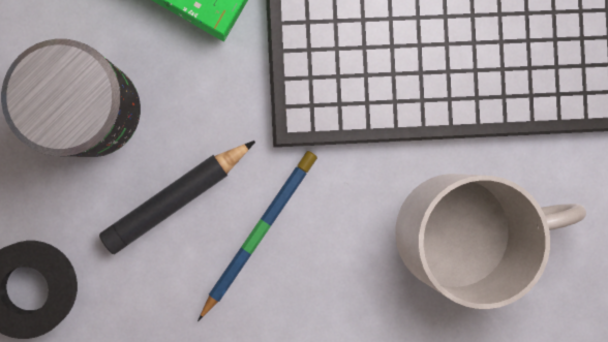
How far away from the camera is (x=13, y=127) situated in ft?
1.633

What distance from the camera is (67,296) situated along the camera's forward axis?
60.1 cm

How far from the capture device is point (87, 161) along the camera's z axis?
620mm

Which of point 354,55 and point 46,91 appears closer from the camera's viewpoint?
point 46,91

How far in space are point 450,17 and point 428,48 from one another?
0.027 metres

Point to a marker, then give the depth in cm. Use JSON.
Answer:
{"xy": [172, 198], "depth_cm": 60.7}

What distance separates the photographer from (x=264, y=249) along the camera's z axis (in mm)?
630

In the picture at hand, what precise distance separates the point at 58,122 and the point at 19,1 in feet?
0.521

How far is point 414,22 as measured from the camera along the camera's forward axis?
620mm

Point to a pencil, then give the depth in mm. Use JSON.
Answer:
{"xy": [259, 231], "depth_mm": 621}

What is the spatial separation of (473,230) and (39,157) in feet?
1.001

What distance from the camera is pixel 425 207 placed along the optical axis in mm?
566

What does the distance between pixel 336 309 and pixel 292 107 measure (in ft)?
0.474

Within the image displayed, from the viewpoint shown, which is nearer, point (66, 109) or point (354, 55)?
point (66, 109)

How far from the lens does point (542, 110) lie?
62.7cm

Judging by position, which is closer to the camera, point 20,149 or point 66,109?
point 66,109

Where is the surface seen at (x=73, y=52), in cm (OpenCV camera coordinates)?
(-12.8, -6.6, 49.8)

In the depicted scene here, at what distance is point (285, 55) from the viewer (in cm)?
61.3

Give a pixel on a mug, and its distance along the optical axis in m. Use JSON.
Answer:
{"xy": [478, 237], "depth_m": 0.638}

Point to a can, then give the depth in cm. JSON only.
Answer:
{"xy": [69, 100], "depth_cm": 49.8}

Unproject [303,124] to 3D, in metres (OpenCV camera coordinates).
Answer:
(0.000, -0.032, 0.614)
